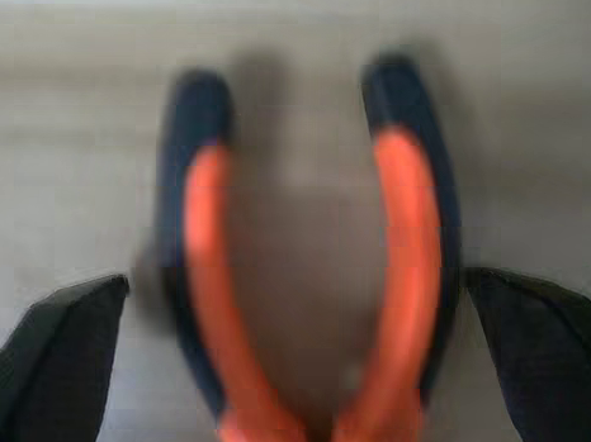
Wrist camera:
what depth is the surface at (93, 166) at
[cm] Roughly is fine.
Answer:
about 11 centimeters
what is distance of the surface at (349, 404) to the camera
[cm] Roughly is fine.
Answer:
about 11 centimeters
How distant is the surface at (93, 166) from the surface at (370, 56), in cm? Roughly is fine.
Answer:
about 7 centimeters
